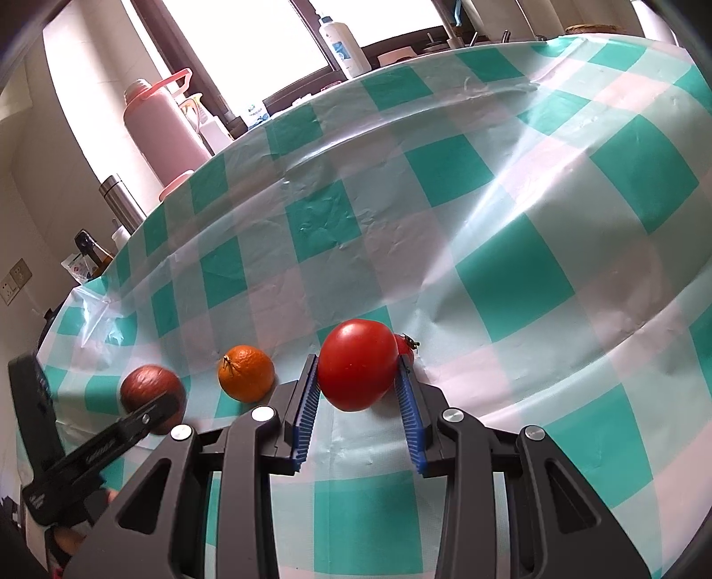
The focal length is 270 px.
[request] What is the depth value of the surface at (555,133)?
[reply] Approximately 0.13 meters.
[request] What is the depth value of the surface at (187,234)?
[reply] Approximately 0.27 meters.
[request] What is the depth value of the surface at (223,354)?
[reply] Approximately 0.24 meters.
[request] What is the depth value of the surface at (391,408)?
[reply] Approximately 0.14 meters.
[request] What is the depth value of the surface at (491,299)?
[reply] Approximately 0.15 meters.
